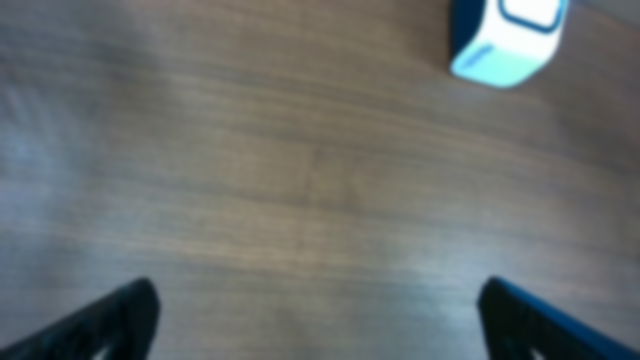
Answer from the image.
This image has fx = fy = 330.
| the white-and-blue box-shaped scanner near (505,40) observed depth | 29 centimetres |
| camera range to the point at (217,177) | 24 centimetres |
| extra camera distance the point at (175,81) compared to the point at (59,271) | 5 centimetres |
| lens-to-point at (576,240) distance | 34 centimetres |
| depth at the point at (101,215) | 22 centimetres |
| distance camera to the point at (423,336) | 27 centimetres |
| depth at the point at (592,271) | 34 centimetres |
